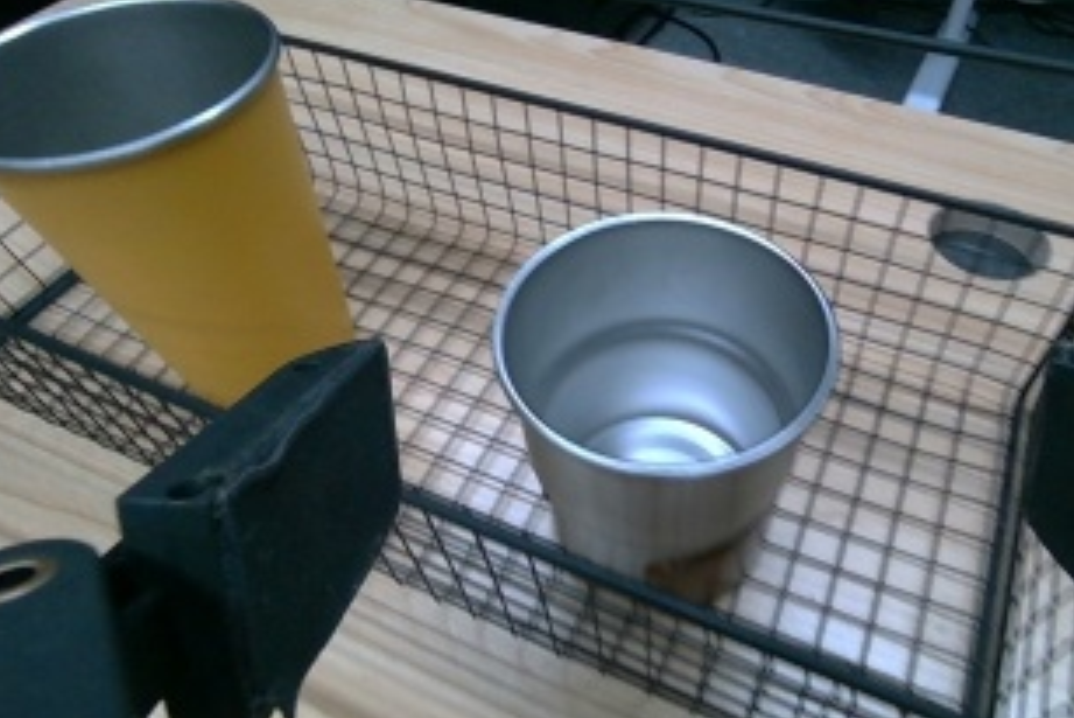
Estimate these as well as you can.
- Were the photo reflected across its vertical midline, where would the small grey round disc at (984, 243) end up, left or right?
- left
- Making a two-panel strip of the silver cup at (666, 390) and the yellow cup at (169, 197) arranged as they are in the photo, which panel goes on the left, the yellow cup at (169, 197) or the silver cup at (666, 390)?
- the yellow cup
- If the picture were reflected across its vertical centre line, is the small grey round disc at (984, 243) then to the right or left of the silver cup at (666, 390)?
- left
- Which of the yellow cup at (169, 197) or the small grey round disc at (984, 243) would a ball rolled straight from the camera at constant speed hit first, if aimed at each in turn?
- the yellow cup
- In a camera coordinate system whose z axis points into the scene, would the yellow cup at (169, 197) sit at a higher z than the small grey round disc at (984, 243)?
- no
